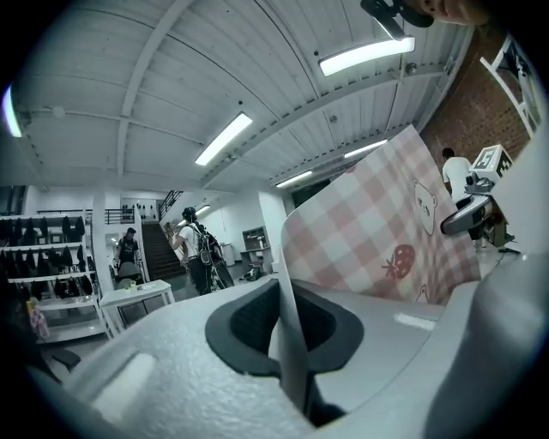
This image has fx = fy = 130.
Prompt: Tell me how far into the scene point column 312, row 181 sits, measured from the camera. (in m) A rough figure will do. Leave out the unit.
Response: 4.4

Prompt: I'm trying to tell which is farther from the camera, point column 238, row 115 or point column 298, row 145.
Response: point column 298, row 145

Prompt: What's the camera depth reading for point column 247, row 157 (m)? A rough figure will do. Leave out the unit.
Response: 2.7

Prompt: Quick one: depth of point column 248, row 268 (m)? A rough figure will do. Leave out the unit.
Response: 3.5

Prompt: Tell me how far it is between point column 298, row 145 and point column 372, row 144. (in m) A rough figure will do. Leave out the unit.
Response: 2.1

